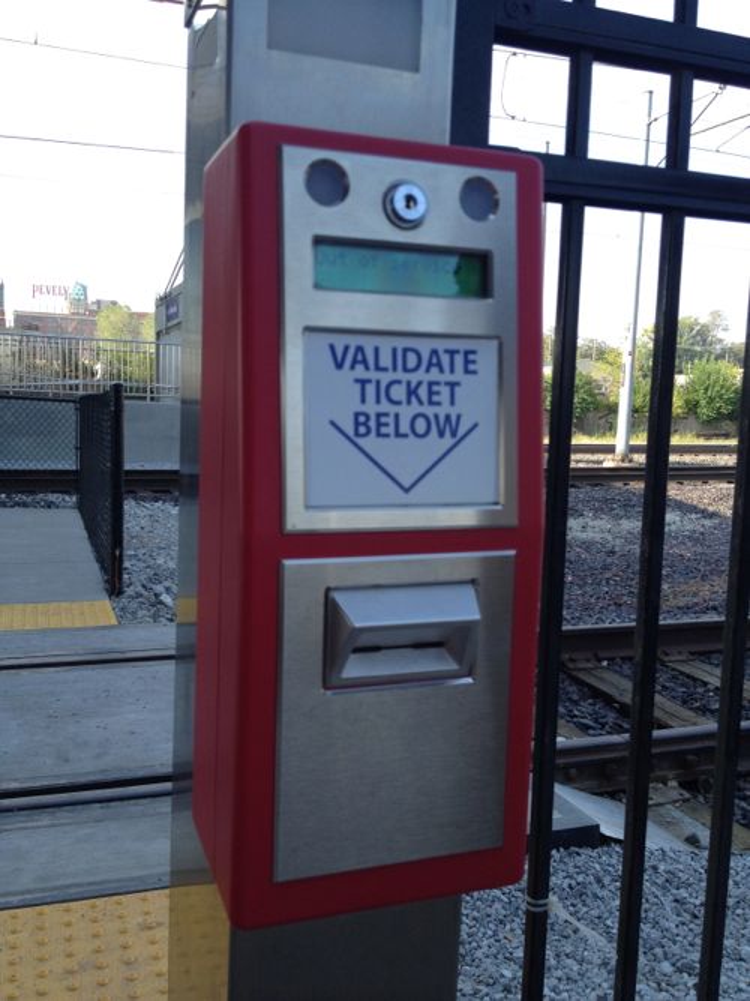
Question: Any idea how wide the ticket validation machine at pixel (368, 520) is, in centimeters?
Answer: approximately 19.6 centimeters

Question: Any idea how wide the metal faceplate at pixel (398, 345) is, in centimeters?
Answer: approximately 13.4 centimeters

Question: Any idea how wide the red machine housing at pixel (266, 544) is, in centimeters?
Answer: approximately 19.6 centimeters

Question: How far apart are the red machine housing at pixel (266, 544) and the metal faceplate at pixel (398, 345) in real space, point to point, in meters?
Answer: approximately 0.138 meters

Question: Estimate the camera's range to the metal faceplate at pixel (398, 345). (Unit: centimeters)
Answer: approximately 89.3 centimeters

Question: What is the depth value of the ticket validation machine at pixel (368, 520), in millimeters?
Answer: approximately 887 millimeters

